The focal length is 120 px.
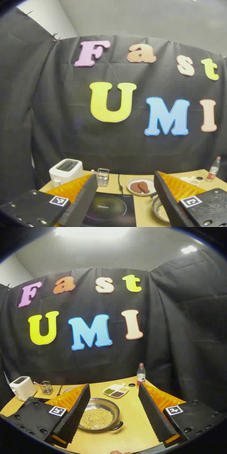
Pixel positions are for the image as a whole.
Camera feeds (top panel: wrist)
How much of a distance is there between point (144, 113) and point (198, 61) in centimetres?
88.1

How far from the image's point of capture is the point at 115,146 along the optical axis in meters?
0.895

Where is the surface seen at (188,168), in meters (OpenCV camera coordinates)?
(0.681, 0.578, 0.823)

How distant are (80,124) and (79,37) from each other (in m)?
1.043

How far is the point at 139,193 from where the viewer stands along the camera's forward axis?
0.551 m

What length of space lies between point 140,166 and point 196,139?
0.572m

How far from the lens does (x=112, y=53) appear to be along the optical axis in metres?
0.956

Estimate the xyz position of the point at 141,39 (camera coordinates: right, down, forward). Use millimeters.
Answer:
(254, -852, 952)

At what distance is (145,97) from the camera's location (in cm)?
90.4

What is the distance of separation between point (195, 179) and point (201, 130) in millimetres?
506

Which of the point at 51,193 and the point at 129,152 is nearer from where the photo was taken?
the point at 51,193

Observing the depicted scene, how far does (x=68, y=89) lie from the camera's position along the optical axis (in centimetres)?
96.0

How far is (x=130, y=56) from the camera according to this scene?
94.5 cm

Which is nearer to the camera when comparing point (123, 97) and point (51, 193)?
point (51, 193)

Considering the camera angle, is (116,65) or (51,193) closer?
(51,193)

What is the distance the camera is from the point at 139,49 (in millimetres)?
961

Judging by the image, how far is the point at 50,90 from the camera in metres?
0.956

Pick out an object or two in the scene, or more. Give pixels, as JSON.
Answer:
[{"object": "induction cooktop", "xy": [111, 216]}]
